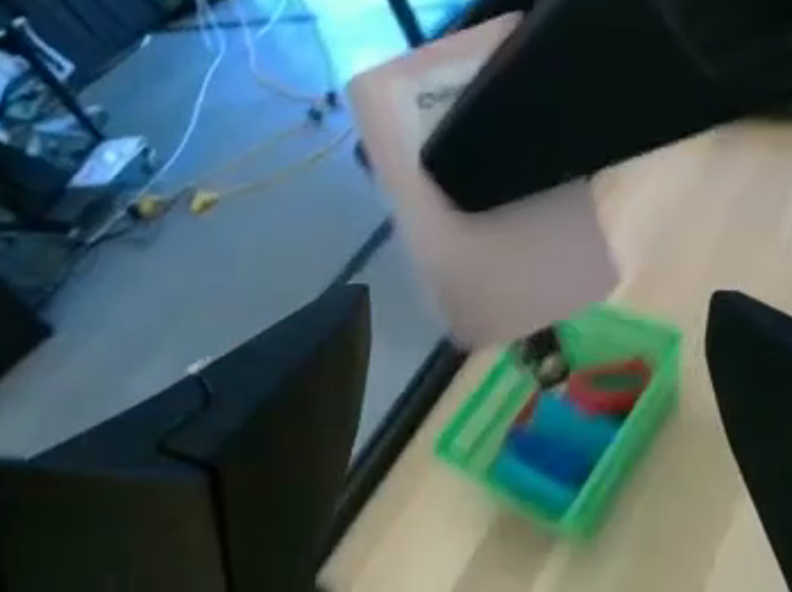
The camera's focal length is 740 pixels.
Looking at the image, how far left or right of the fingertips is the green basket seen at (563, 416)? 5.3 centimetres to the right
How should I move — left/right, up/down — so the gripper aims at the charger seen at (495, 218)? 0.6 centimetres to the left; 1.4 centimetres up
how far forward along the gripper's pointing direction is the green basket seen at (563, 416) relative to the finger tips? 31.2 centimetres
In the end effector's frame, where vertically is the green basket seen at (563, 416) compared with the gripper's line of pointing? 25.2 centimetres down
